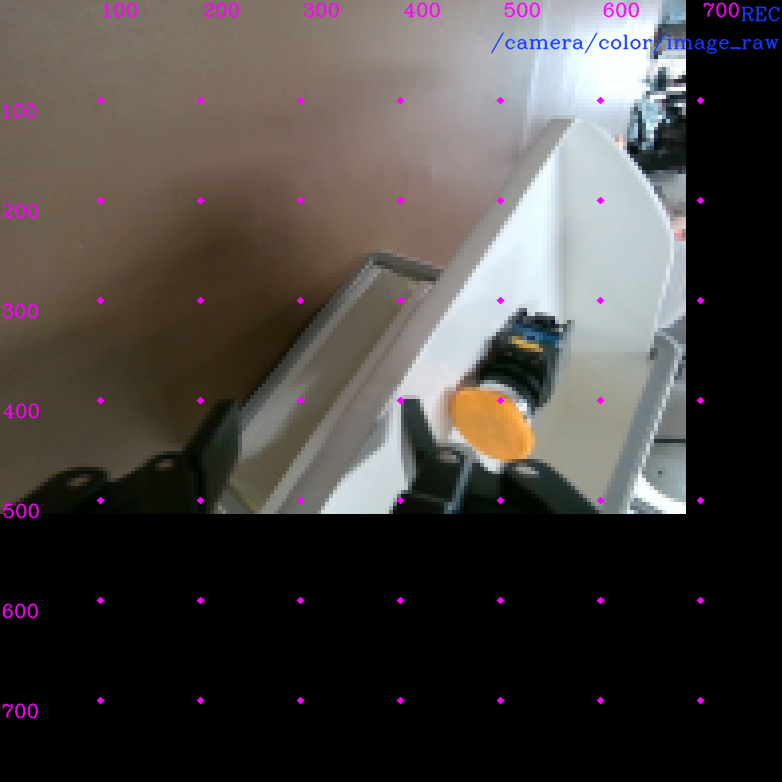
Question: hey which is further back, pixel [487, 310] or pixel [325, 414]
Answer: Pixel [325, 414] is further away.

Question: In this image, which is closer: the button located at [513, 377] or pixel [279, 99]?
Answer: That's the button located at [513, 377].

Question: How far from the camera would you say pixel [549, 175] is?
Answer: Looks like 0.222 metres.

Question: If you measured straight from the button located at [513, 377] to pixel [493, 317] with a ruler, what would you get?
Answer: My estimate is 0.031 metres.

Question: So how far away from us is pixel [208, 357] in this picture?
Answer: About 0.351 metres.

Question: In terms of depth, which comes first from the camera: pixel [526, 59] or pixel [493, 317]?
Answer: Pretty sure it's pixel [493, 317].

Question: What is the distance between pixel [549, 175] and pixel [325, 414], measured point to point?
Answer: It's about 0.255 metres.

